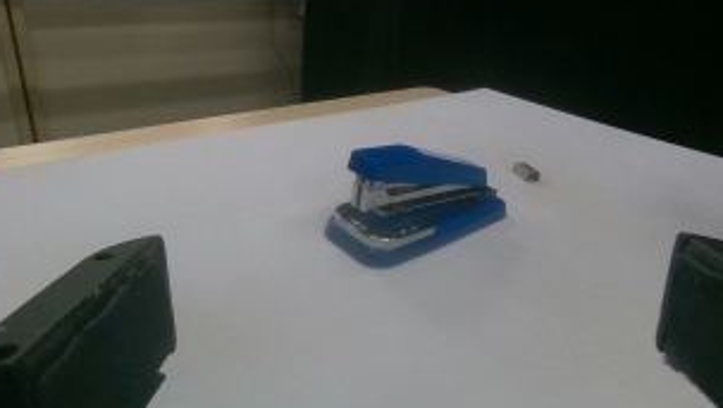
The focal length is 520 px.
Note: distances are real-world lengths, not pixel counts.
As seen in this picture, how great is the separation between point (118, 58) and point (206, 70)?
28.0cm

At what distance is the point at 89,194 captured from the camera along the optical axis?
34.9 cm

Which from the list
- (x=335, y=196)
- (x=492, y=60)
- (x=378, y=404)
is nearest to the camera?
(x=378, y=404)

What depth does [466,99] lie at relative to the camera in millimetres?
679

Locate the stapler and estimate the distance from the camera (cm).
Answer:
(411, 201), 32.7 cm

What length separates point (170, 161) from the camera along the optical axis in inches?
16.15

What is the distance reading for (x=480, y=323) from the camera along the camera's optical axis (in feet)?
0.875

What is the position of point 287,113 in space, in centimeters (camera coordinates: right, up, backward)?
(-8.9, 10.8, -62.6)

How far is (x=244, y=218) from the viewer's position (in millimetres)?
342

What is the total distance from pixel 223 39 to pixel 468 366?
163.1cm

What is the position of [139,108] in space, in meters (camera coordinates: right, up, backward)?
(-0.664, 0.285, -1.555)

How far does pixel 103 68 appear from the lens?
4.732 ft

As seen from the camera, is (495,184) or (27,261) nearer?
(27,261)

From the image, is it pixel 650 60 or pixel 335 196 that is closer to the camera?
pixel 335 196

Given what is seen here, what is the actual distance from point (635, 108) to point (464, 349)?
0.764m

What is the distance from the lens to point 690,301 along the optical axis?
0.272 feet

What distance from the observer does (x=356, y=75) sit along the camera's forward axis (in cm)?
146.4

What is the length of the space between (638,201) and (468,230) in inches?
7.14
